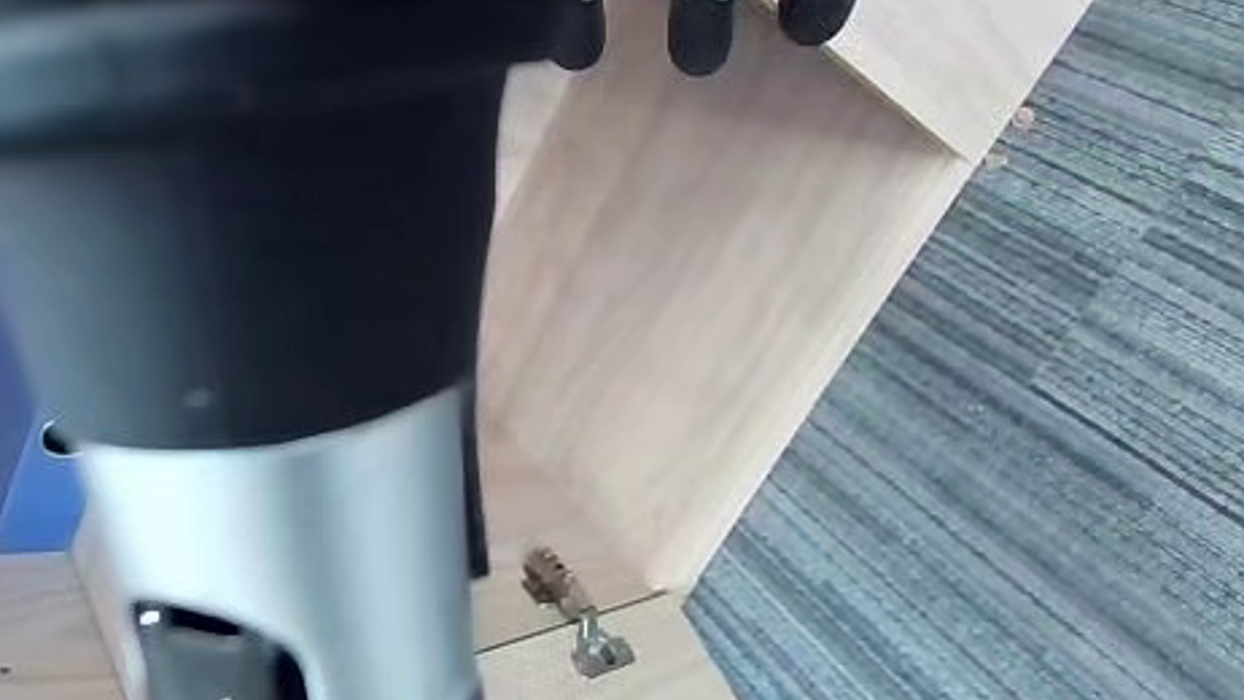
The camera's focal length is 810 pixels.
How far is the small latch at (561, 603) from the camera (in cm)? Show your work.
Real size ≈ 9.5 cm
Edge pixels: (526, 558), (612, 669)
Size in pixels = √((612 - 526)² + (669 - 558)²) = 140 px
Distance from the camera = focal length × real size / size in pixels = 810 × 9.5 / 140 = 55.0 cm
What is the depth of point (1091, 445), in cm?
54.6
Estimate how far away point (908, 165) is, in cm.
58.3
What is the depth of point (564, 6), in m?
0.07
